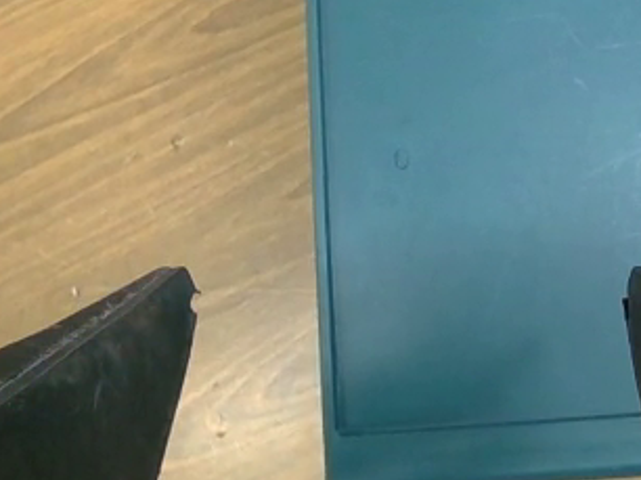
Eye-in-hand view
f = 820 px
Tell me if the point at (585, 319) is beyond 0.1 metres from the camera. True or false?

true

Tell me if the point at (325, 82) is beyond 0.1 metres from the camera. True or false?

true

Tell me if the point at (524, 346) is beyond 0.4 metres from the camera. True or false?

false

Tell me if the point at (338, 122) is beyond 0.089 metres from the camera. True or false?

true

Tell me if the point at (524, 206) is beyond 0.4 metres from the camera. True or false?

false

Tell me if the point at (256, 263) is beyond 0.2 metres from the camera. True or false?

true

